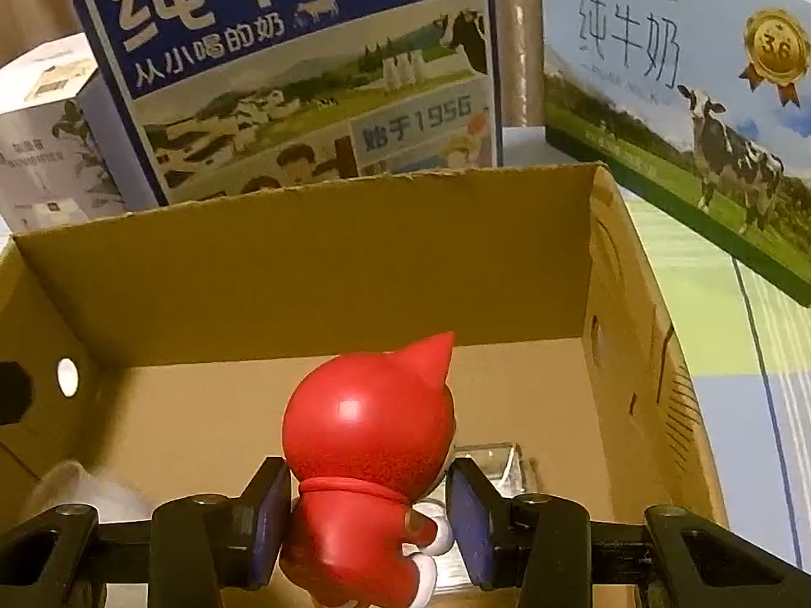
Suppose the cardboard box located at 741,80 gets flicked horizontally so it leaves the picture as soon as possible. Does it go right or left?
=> Right.
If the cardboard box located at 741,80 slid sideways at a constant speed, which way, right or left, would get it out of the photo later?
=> Left.
